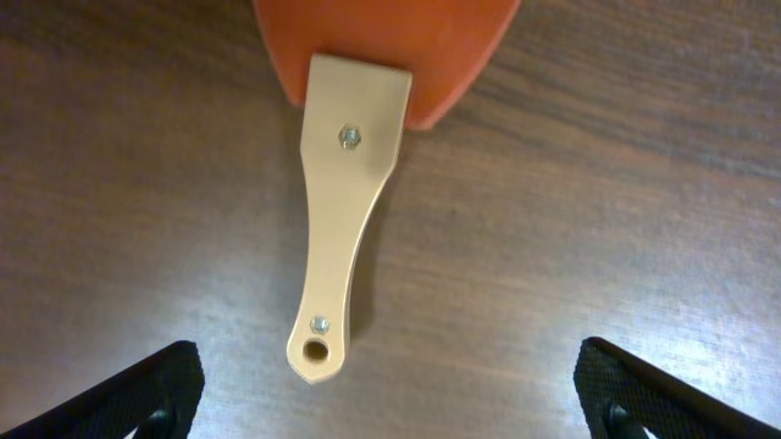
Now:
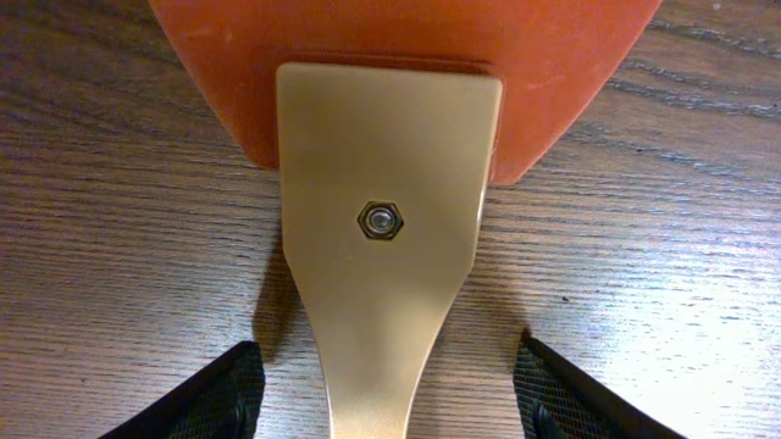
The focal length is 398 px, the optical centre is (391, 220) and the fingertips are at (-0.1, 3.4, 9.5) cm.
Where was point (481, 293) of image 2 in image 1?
[406, 200]
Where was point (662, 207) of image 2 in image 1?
[505, 161]
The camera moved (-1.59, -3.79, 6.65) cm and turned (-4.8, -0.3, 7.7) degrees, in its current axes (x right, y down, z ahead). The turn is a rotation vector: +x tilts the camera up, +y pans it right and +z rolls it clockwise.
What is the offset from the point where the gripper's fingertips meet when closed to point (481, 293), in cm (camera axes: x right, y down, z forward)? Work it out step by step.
Match in image 1: (406, 200)
Lens distortion: small
Corrected for the turn = (406, 200) rotated by (4.8, 0.3, -7.7) degrees = (403, 164)
Parallax in y = 164 - 293 = -129 px
Pixels from centre = 164 - 220 = -56 px
Depth = (focal length * move down - pixels from centre * move ahead) / parallax = (398 * (-3.79) - (-56) * 6.65) / (-129) = (-1508.42 - (-372.4)) / (-129) = -1136.02 / (-129) = 8.8 cm
Right of the camera = (x - centre x) * depth / focal length = (481 - 391) * 8.8 / 398 = 2.0 cm
Down from the camera = (y - centre y) * depth / focal length = (293 - 220) * 8.8 / 398 = 1.6 cm
Offset = (right, down, depth) - fingertips = (2.0, 1.6, 8.8) - (-0.1, 3.4, 9.5) = (2.1, -1.8, -0.7) cm
Between the fingers? no
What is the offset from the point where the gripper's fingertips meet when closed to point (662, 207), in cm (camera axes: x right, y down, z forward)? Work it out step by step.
Match in image 1: (505, 161)
Lens distortion: small
Corrected for the turn = (505, 161) rotated by (4.8, 0.3, -7.7) degrees = (498, 111)
Parallax in x = 498 - 662 = -164 px
Pixels from centre = 498 - 391 = 107 px
Depth = (focal length * move right - pixels from centre * move ahead) / parallax = (398 * (-1.59) - 107 * 6.65) / (-164) = (-632.82 - 711.55) / (-164) = -1344.37 / (-164) = 8.2 cm
Right of the camera = (x - centre x) * depth / focal length = (662 - 391) * 8.2 / 398 = 5.6 cm
Down from the camera = (y - centre y) * depth / focal length = (207 - 220) * 8.2 / 398 = -0.3 cm
Offset = (right, down, depth) - fingertips = (5.6, -0.3, 8.2) - (-0.1, 3.4, 9.5) = (5.7, -3.7, -1.3) cm
Between the fingers? no
